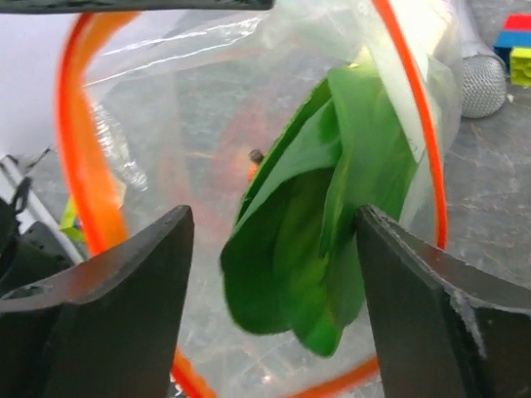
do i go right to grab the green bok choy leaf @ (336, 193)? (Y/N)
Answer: Y.
